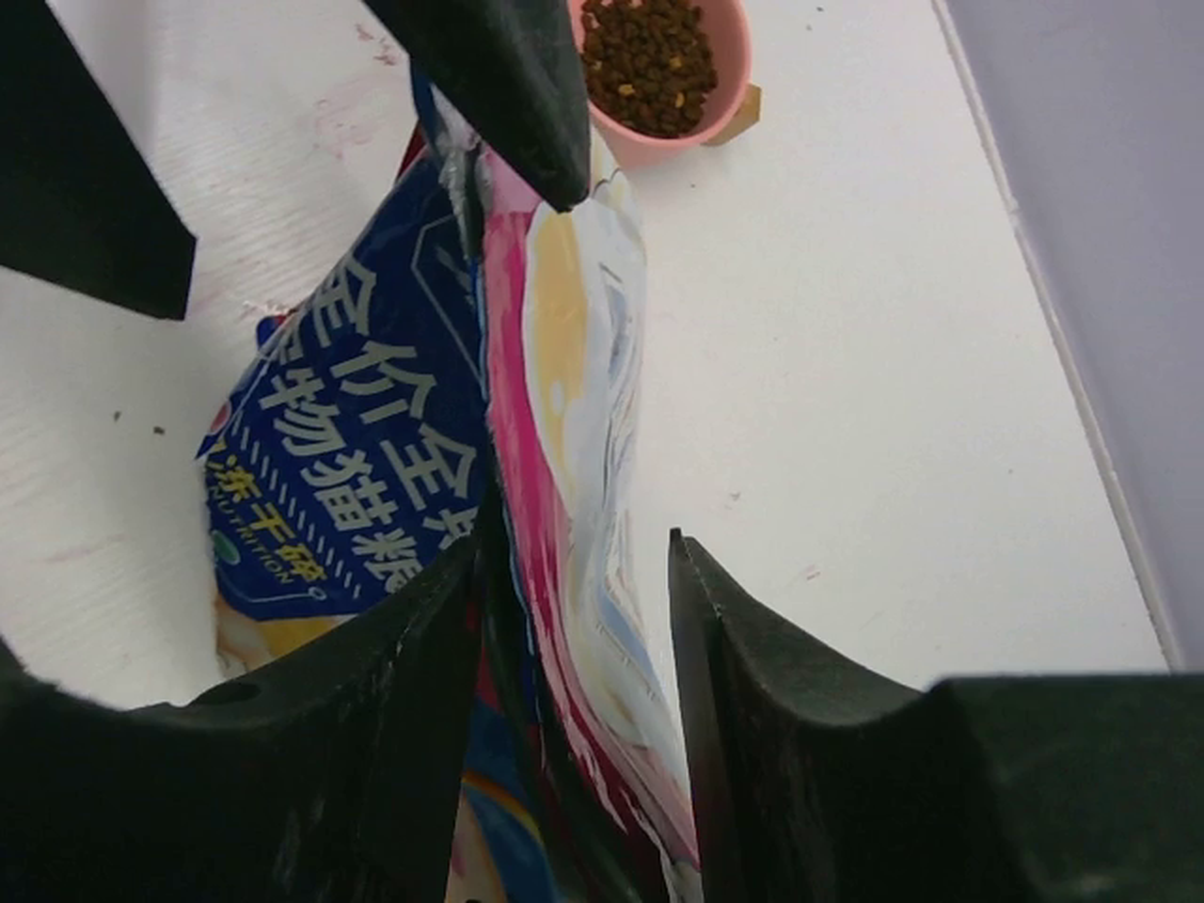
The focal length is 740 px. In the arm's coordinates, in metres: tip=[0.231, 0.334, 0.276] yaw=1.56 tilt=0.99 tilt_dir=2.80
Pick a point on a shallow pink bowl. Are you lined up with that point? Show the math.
Shallow pink bowl: at (665, 149)
Going straight down, the gripper lands at: (577, 553)
Gap right in the picture ≈ 0.143 m
Gap up in the picture ≈ 0.195 m
Picture right, in the arm's axes = (cos(yaw), sin(yaw)) = (cos(1.56), sin(1.56)) = (0.011, 1.000)
Picture up, in the arm's axes = (-sin(yaw), cos(yaw)) = (-1.000, 0.011)
Move = gap right × picture right + gap up × picture up = 0.143 × (0.011, 1.000) + 0.195 × (-1.000, 0.011) = (-0.193, 0.145) m
Goal = tip + move = (0.231, 0.334) + (-0.193, 0.145) = (0.038, 0.479) m
Distance to move = √((-0.193)² + 0.145²) = 0.241 m
Lined up (within 0.02 m)? 0.241 ≥ 0.02, so no
